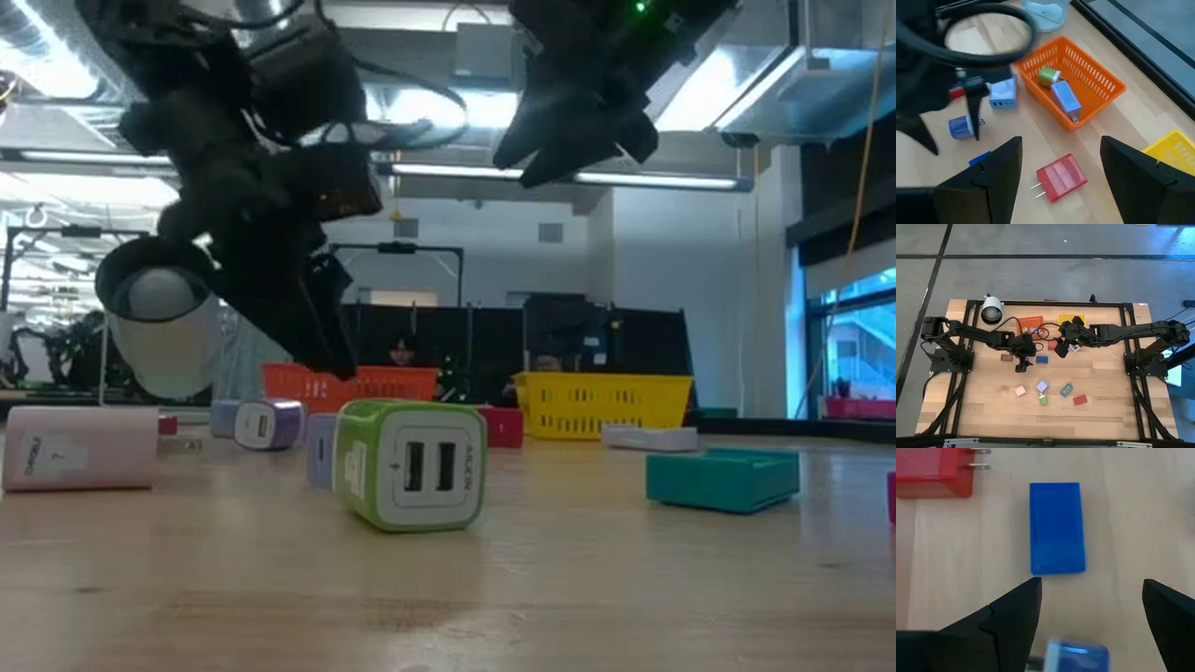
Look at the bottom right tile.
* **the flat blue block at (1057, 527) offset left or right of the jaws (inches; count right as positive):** -0.7
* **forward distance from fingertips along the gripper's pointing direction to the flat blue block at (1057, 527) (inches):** 1.8
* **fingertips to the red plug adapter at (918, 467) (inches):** 5.2
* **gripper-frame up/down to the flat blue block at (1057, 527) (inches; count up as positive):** 0.7
